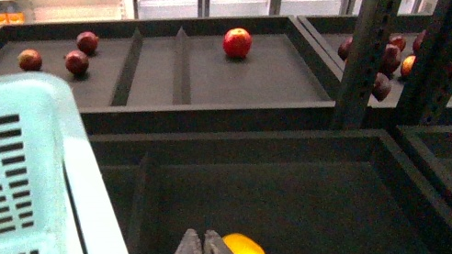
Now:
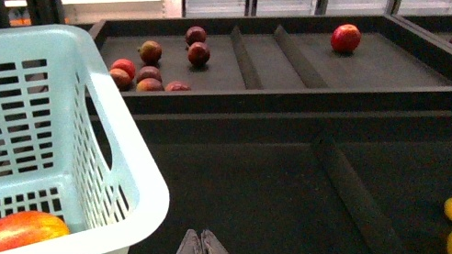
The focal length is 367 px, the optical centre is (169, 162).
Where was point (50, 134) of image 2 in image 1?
[28, 193]
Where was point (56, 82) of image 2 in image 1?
[32, 139]
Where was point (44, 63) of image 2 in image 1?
[16, 119]
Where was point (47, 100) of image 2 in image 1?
[22, 158]
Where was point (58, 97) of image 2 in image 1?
[35, 154]
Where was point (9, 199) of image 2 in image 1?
out of view
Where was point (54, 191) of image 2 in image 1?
out of view
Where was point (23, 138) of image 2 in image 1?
out of view
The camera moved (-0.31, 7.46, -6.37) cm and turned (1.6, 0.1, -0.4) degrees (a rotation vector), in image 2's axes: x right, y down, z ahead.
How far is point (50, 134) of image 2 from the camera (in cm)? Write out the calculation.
Same point in image 1: (28, 193)
Lens distortion: small
Without the rotation = (28, 193) rotated by (-1.6, -0.1, 0.4) degrees = (27, 202)
Disparity in y = 202 - 134 = 68 px
Pixels from centre = 202 - 162 = 40 px
Depth = (focal length * move down - pixels from centre * move ahead) / disparity = (367 * 7.46 - 40 * (-6.37)) / 68 = (2737.82 - (-254.8)) / 68 = 2992.62 / 68 = 44.0 cm
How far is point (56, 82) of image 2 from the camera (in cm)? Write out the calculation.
Same point in image 1: (32, 139)
Lens distortion: small
Without the rotation = (32, 139) rotated by (-1.6, -0.1, 0.4) degrees = (32, 148)
Disparity in y = 148 - 82 = 66 px
Pixels from centre = 148 - 162 = -14 px
Depth = (focal length * move down - pixels from centre * move ahead) / disparity = (367 * 7.46 - (-14) * (-6.37)) / 66 = (2737.82 - 89.18) / 66 = 2648.64 / 66 = 40.1 cm
